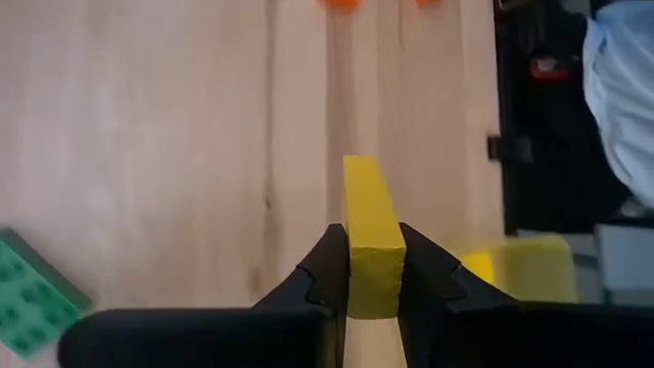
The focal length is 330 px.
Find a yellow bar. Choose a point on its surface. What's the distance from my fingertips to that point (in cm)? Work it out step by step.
Where the fingertips would meet: pixel (360, 245), depth ≈ 11.0 cm
Yellow bar: pixel (378, 248), depth ≈ 8.1 cm
Forward = object depth - fingertip depth = 8.1 - 11.0 = -2.9 cm
Right of the fingertips ≈ 0.2 cm
Down from the fingertips ≈ -0.4 cm
Straight-line distance = √(forward² + right² + down²) = √((-2.9)² + 0.2² + (-0.4)²) = 2.9 cm
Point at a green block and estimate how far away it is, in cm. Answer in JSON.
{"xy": [44, 303], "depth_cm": 16.8}
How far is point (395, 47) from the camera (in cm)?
28.5
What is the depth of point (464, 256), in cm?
29.6
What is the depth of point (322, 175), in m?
0.251
